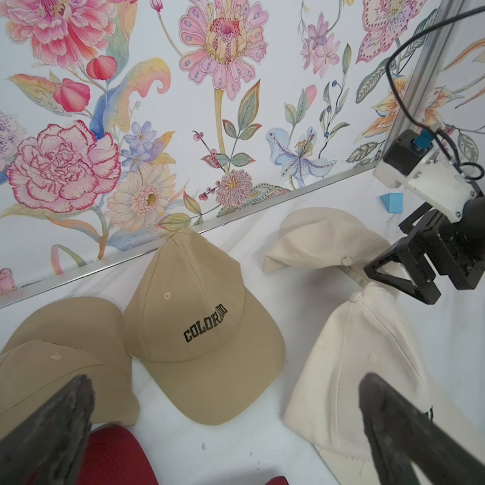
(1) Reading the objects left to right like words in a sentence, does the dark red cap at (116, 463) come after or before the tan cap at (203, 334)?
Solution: Before
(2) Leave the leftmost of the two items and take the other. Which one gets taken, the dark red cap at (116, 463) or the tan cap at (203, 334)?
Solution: The tan cap
